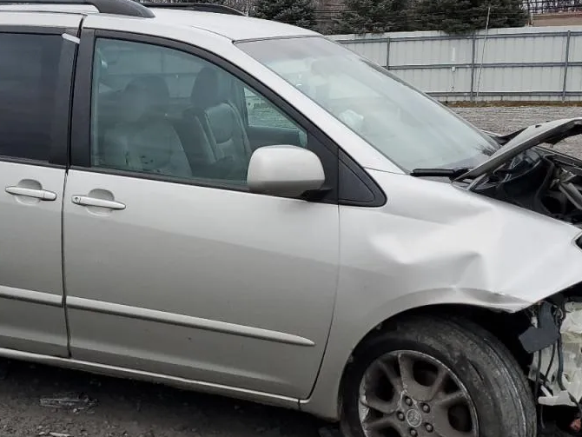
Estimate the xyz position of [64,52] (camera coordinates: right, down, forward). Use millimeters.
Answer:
(-975, -718, 3751)

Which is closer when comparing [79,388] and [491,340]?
[491,340]

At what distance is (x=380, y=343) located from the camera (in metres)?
3.30

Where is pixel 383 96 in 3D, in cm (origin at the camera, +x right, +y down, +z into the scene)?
(41, -55, 406)

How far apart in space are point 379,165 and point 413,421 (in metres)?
0.96

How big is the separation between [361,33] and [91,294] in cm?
3312

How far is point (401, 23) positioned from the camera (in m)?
37.2

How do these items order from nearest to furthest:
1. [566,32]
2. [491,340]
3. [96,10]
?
1. [491,340]
2. [96,10]
3. [566,32]

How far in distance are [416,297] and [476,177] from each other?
528 millimetres

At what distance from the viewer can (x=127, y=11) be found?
3.82m

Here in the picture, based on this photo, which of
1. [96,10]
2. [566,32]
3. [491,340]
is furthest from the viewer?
[566,32]

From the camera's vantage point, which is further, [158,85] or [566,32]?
[566,32]

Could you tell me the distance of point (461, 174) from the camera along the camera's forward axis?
3.43 m

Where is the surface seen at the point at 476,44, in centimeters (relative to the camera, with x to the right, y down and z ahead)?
(611, -578, 3065)

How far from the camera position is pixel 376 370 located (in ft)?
11.0

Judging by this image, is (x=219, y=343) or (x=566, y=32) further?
(x=566, y=32)

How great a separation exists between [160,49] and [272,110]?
57cm

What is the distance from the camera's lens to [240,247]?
3.34 meters

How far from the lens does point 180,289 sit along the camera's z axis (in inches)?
136

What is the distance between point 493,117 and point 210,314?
65.1ft

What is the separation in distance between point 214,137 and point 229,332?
2.57 feet

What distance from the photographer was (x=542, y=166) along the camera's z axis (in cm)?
377

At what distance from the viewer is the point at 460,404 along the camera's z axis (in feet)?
10.6
